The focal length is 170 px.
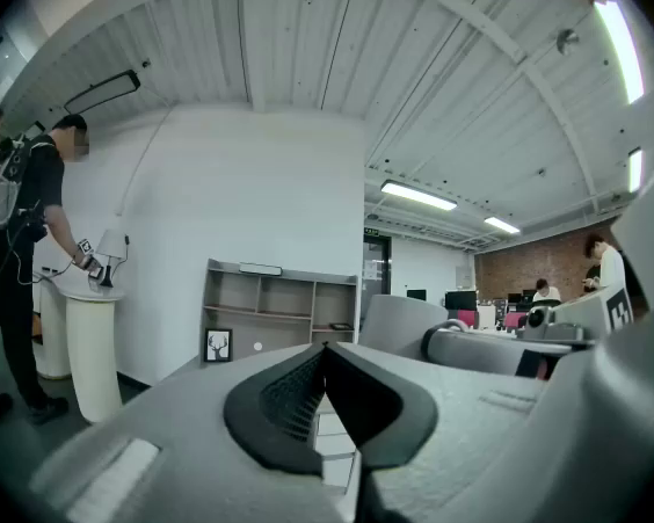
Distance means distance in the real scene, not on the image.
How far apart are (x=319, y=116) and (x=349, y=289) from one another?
5.238 feet

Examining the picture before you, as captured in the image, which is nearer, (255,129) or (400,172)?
(255,129)

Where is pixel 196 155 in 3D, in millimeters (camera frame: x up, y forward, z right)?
(855, 1096, -1064)

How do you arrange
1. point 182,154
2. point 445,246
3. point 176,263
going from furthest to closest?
point 445,246 > point 182,154 > point 176,263

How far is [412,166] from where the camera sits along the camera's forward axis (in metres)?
2.065

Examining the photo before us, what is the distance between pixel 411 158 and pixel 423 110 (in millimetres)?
695

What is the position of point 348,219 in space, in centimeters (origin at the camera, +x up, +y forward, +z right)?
(30.1, 123.1, 15.4)

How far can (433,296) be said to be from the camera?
3941 millimetres

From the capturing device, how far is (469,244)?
4.041 m

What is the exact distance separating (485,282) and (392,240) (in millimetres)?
2964

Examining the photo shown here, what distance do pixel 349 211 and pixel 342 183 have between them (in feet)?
0.791

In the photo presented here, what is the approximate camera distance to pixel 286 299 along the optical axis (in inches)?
41.67

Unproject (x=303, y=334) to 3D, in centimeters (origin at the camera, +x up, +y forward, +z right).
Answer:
(-45.6, 104.1, -14.8)

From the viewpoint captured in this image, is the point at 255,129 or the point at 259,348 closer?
the point at 259,348

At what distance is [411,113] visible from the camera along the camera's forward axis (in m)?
1.350

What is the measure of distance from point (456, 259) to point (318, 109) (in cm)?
494.2

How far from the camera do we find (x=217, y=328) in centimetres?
91.2

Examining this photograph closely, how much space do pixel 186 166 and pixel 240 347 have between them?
142.0cm

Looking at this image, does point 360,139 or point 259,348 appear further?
point 360,139

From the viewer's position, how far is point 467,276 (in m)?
4.267

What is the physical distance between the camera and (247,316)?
995mm

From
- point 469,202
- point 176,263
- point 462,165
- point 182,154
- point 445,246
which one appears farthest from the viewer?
point 445,246

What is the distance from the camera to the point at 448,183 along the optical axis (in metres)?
2.216
